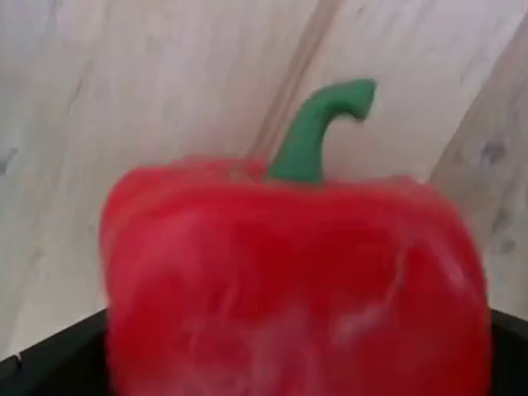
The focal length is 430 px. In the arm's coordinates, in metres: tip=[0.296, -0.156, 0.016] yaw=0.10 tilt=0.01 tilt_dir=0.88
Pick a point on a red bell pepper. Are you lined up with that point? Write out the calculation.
Red bell pepper: pixel (300, 300)
Going straight down, the gripper lands at: (289, 313)
Gap right in the picture ≈ -0.002 m
Gap up in the picture ≈ 0.021 m
Picture right, in the arm's axes = (cos(yaw), sin(yaw)) = (cos(0.10), sin(0.10)) = (0.995, 0.100)
Picture up, in the arm's axes = (-sin(yaw), cos(yaw)) = (-0.100, 0.995)
Move = gap right · picture right + gap up · picture up = -0.002 · (0.995, 0.100) + 0.021 · (-0.100, 0.995) = (-0.004, 0.021) m
Goal = tip + move = (0.296, -0.156) + (-0.004, 0.021) = (0.292, -0.135) m
Length of the move = √((-0.004)² + 0.021²) = 0.021 m
Lined up (within 0.02 m)? 0.021 ≥ 0.02, so no
